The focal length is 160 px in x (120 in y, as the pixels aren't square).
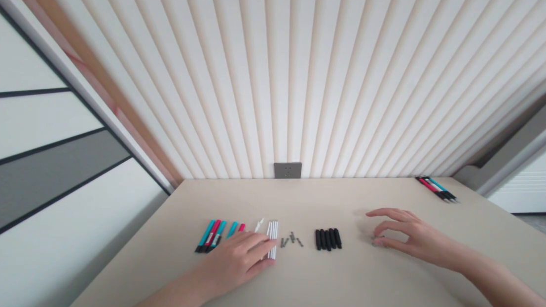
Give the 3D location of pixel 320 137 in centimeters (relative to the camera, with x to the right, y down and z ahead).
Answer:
(32.7, -14.4, 106.1)

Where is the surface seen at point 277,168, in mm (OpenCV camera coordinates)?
(15, 65, 507)

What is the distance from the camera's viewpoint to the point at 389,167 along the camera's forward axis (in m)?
0.505

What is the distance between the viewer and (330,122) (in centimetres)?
99.1

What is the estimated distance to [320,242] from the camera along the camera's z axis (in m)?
0.315

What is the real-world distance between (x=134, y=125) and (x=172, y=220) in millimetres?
322

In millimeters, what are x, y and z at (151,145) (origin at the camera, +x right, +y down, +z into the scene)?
(-336, -28, 461)

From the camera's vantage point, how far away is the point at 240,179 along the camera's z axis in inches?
21.60

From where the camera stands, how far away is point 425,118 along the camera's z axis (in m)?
0.372

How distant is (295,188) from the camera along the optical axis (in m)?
0.487

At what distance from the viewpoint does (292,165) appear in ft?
1.619

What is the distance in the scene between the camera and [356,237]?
0.326 meters

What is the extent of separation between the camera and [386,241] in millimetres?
277

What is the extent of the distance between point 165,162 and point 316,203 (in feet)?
1.594
